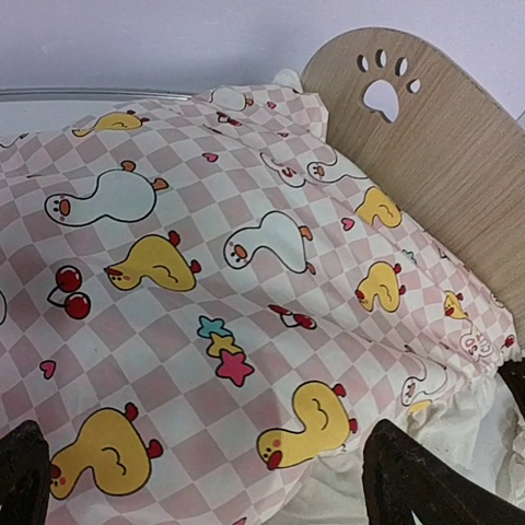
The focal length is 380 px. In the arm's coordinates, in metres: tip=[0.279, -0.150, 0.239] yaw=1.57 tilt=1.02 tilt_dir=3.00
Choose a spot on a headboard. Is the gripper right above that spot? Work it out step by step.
Headboard: at (452, 158)
Going straight down, the gripper lands at: (182, 453)
Offset right in the image ≈ 0.232 m
Offset up in the image ≈ 0.221 m
Image right, in the arm's axes = (cos(yaw), sin(yaw)) = (cos(1.57), sin(1.57)) = (0.001, 1.000)
Image up, in the arm's axes = (-sin(yaw), cos(yaw)) = (-1.000, 0.001)
Move = offset right × image right + offset up × image up = 0.232 × (0.001, 1.000) + 0.221 × (-1.000, 0.001) = (-0.221, 0.232) m
New position = tip + move = (0.279, -0.150) + (-0.221, 0.232) = (0.058, 0.082) m
Length of the move = √((-0.221)² + 0.232²) = 0.320 m
Lined up (within 0.02 m)? 0.320 ≥ 0.02, so no
